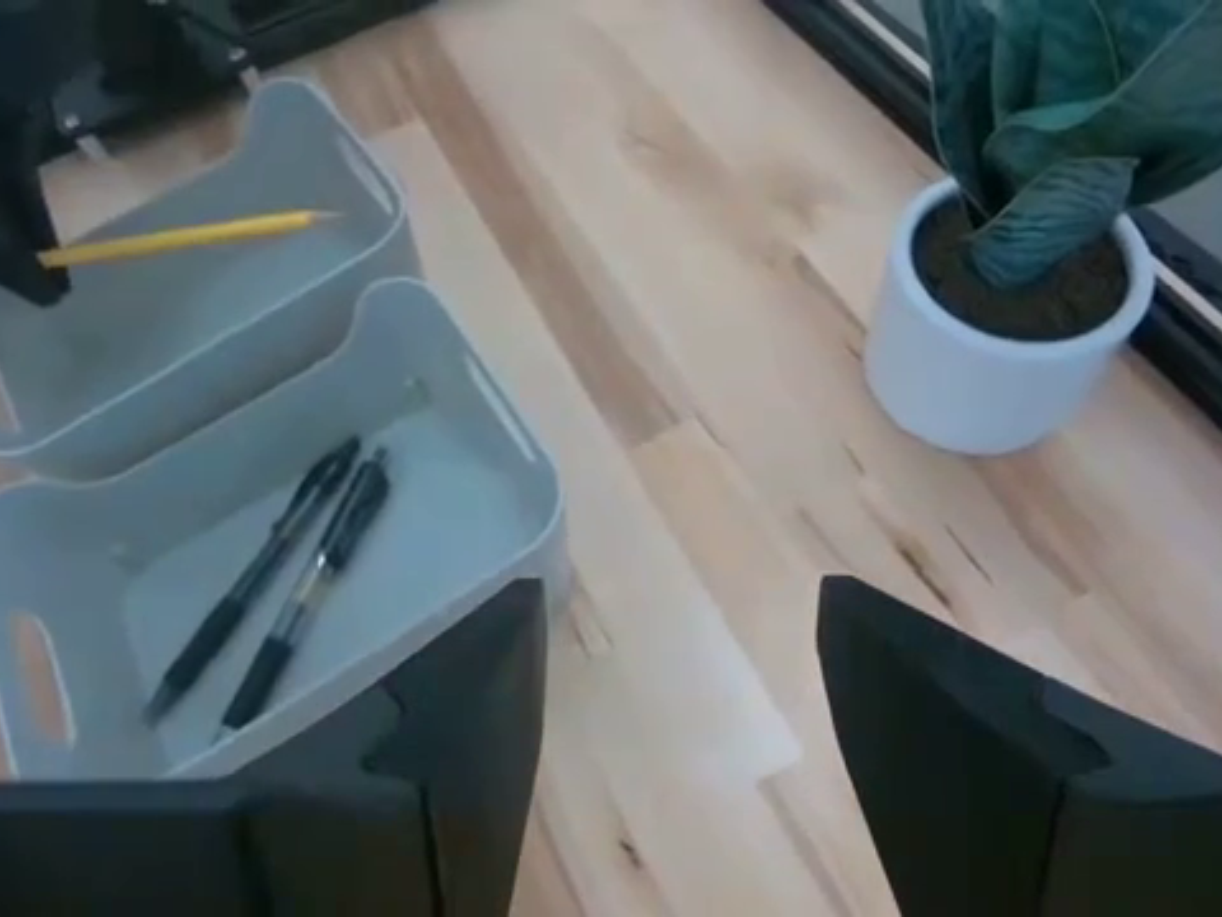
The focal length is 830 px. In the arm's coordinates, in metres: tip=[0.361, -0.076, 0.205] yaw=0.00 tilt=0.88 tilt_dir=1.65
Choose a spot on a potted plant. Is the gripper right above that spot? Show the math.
Potted plant: pixel (1095, 149)
Where the gripper would land: (688, 814)
Offset right in the image ≈ 0.119 m
Offset up in the image ≈ 0.149 m
Image right, in the arm's axes = (cos(yaw), sin(yaw)) = (cos(0.00), sin(0.00)) = (1.000, 0.000)
Image up, in the arm's axes = (-sin(yaw), cos(yaw)) = (0.000, 1.000)
Move = offset right × image right + offset up × image up = 0.119 × (1.000, 0.000) + 0.149 × (0.000, 1.000) = (0.119, 0.149) m
Target = tip + move = (0.361, -0.076) + (0.119, 0.149) = (0.480, 0.073) m
Distance to move = √(0.119² + 0.149²) = 0.191 m
Lined up (within 0.02 m)? 0.191 ≥ 0.02, so no
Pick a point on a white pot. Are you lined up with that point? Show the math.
White pot: pixel (976, 390)
Where the gripper would land: (688, 814)
Offset right in the image ≈ 0.119 m
Offset up in the image ≈ 0.146 m
Image right, in the arm's axes = (cos(yaw), sin(yaw)) = (cos(0.00), sin(0.00)) = (1.000, 0.000)
Image up, in the arm's axes = (-sin(yaw), cos(yaw)) = (0.000, 1.000)
Move = offset right × image right + offset up × image up = 0.119 × (1.000, 0.000) + 0.146 × (0.000, 1.000) = (0.119, 0.146) m
Target = tip + move = (0.361, -0.076) + (0.119, 0.146) = (0.480, 0.070) m
Distance to move = √(0.119² + 0.146²) = 0.188 m
Lined up (within 0.02 m)? 0.188 ≥ 0.02, so no
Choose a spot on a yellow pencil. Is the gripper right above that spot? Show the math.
Yellow pencil: pixel (118, 245)
Where the gripper would land: (688, 814)
Offset right in the image ≈ -0.252 m
Offset up in the image ≈ 0.238 m
Image right, in the arm's axes = (cos(yaw), sin(yaw)) = (cos(0.00), sin(0.00)) = (1.000, 0.000)
Image up, in the arm's axes = (-sin(yaw), cos(yaw)) = (0.000, 1.000)
Move = offset right × image right + offset up × image up = -0.252 × (1.000, 0.000) + 0.238 × (0.000, 1.000) = (-0.252, 0.238) m
Target = tip + move = (0.361, -0.076) + (-0.252, 0.238) = (0.109, 0.162) m
Distance to move = √((-0.252)² + 0.238²) = 0.347 m
Lined up (within 0.02 m)? 0.347 ≥ 0.02, so no
